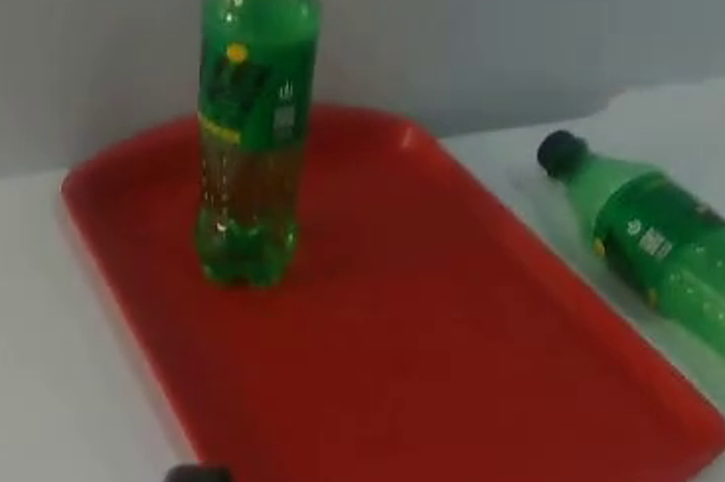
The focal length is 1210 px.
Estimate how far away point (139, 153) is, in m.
0.757
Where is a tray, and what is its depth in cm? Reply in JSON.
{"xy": [457, 390], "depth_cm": 62.0}
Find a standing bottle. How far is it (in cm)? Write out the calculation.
Position in the image: (255, 93)
Opposite edges: (201, 60), (313, 68)
Span in the image = √((313 - 201)² + (68 - 60)²) = 112 px
Physical span ≈ 5.6 cm
Distance from the camera = focal length · physical span / span in the image = 1210 · 5.6 / 112 = 60.5 cm
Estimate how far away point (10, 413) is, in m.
0.585
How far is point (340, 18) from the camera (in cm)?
77.2
